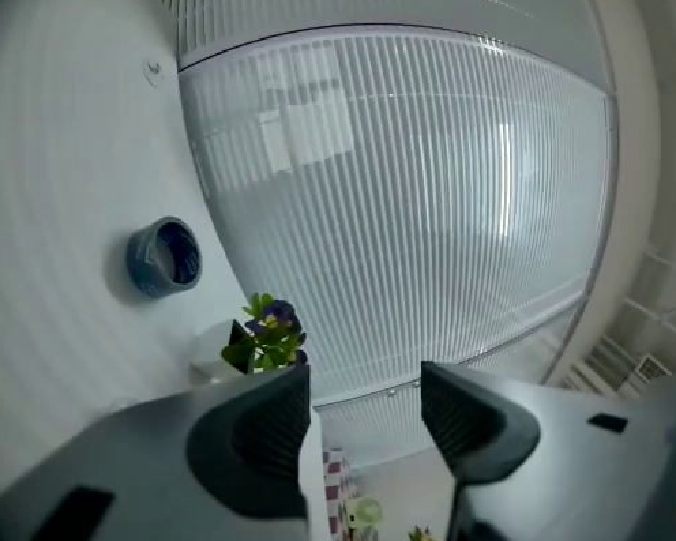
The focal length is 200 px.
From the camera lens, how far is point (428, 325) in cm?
58.5

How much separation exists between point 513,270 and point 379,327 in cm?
47.8

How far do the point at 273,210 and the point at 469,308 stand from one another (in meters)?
0.628

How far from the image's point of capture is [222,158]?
13.98 inches

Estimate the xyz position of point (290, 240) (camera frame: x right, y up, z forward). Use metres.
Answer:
(-0.101, 0.064, 0.438)

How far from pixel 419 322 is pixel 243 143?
2.056ft

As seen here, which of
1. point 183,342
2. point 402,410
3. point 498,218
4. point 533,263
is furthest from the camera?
point 402,410

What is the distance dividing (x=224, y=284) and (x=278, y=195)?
0.689 ft

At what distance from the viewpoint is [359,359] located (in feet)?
2.036

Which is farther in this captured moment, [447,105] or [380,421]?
[380,421]

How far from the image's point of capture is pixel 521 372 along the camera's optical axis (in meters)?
0.838

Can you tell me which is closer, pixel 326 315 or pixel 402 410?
pixel 326 315

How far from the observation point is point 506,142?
0.357m

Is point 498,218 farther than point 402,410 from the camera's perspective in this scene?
No

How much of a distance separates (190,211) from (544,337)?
1.456 meters

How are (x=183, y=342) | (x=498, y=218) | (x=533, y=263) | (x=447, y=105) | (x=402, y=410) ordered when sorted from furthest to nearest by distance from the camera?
1. (x=402, y=410)
2. (x=533, y=263)
3. (x=498, y=218)
4. (x=447, y=105)
5. (x=183, y=342)

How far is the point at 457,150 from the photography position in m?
0.371

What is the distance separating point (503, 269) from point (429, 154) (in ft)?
1.410

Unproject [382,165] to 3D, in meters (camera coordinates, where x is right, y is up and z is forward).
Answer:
(0.086, 0.214, 0.383)

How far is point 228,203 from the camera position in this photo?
395 millimetres

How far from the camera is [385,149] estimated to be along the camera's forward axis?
0.368 m

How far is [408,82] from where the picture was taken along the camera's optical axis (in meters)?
0.308

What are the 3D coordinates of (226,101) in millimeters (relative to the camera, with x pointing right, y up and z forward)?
(-218, 313, 305)
